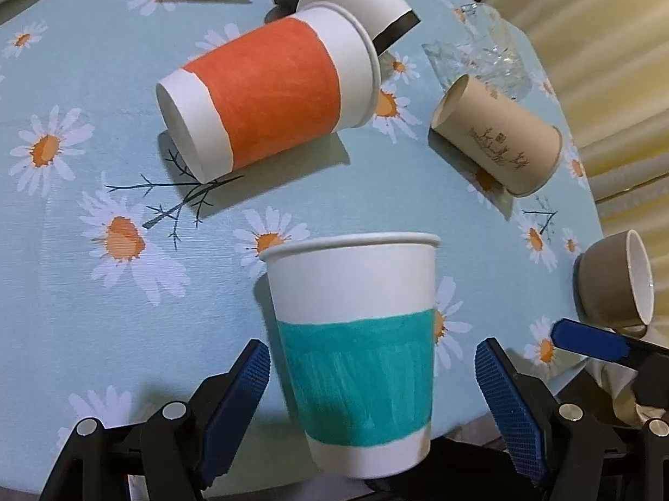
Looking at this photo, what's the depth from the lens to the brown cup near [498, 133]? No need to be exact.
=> roughly 21 cm
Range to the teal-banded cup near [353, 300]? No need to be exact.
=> roughly 11 cm
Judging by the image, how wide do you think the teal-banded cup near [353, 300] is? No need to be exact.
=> roughly 5 cm
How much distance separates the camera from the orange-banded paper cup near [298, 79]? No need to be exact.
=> roughly 12 cm
